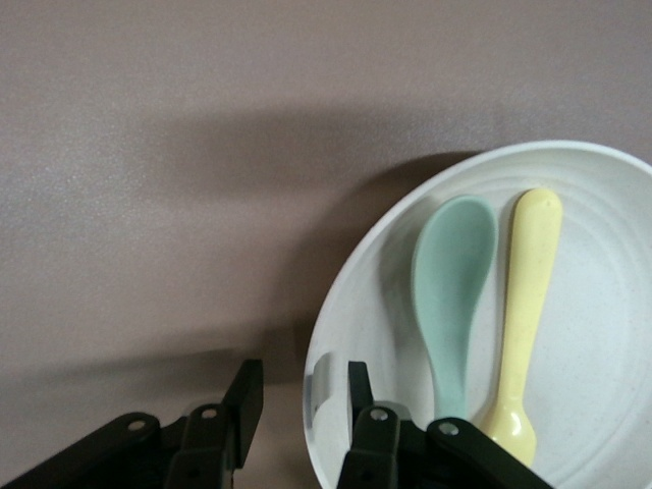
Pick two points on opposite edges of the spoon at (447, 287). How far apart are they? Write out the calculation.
Real span ≈ 7.9 cm
Edge pixels: (432, 377), (464, 196)
Span in the image = √((464 - 432)² + (377 - 196)²) = 184 px
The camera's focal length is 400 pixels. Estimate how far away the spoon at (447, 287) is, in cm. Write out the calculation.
Distance = focal length · real span / span in the image = 400 · 7.9 / 184 = 17.2 cm
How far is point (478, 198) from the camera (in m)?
0.16
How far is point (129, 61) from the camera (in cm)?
13.9
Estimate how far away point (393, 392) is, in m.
0.18
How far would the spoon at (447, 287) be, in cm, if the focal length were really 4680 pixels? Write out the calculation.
Distance = focal length · real span / span in the image = 4680 · 7.9 / 184 = 200.9 cm
